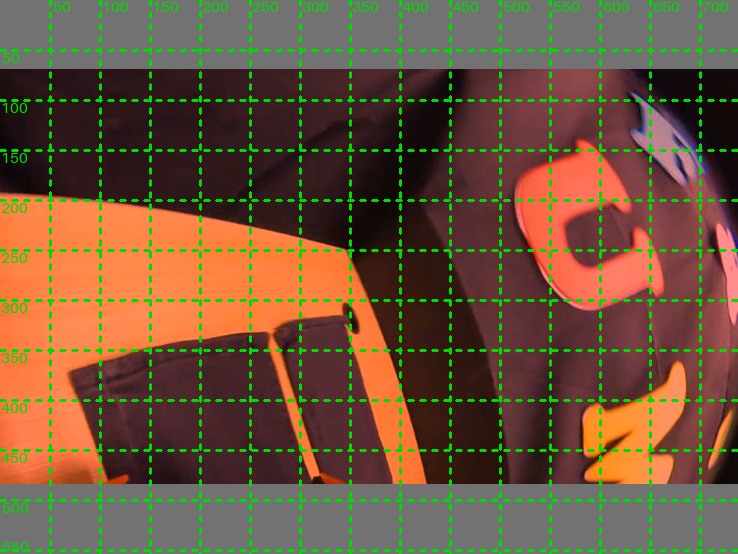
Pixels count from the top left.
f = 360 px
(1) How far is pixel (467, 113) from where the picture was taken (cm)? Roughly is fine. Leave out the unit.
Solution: 58
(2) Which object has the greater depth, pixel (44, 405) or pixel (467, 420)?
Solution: pixel (467, 420)
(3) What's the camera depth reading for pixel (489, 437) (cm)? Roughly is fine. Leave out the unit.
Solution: 57
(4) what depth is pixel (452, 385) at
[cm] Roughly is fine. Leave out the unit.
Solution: 60
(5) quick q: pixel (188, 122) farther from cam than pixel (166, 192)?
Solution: no
